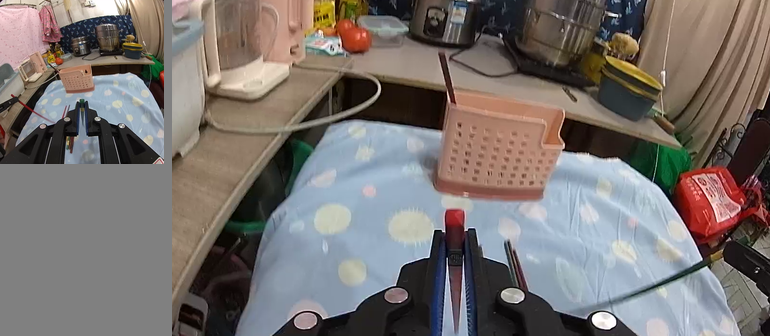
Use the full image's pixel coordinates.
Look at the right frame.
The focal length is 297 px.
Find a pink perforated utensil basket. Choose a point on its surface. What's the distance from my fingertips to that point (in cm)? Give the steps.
Where the fingertips would meet: pixel (454, 238), depth ≈ 13.1 cm
Pink perforated utensil basket: pixel (498, 152), depth ≈ 42.3 cm
Ahead = object depth - fingertip depth = 42.3 - 13.1 = 29.2 cm
Right of the fingertips ≈ 6.2 cm
Down from the fingertips ≈ -4.7 cm
Straight-line distance = sqrt(ahead^2 + right^2 + down^2) = sqrt(29.2^2 + 6.2^2 + (-4.7)^2) = 30.2 cm
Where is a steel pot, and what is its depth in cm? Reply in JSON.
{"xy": [565, 17], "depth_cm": 78.7}
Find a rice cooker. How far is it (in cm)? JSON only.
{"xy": [447, 8], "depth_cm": 86.9}
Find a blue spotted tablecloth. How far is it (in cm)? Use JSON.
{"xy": [368, 234], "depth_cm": 36.6}
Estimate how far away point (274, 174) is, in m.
0.610
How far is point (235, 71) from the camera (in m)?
0.429
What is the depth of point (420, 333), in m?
0.065
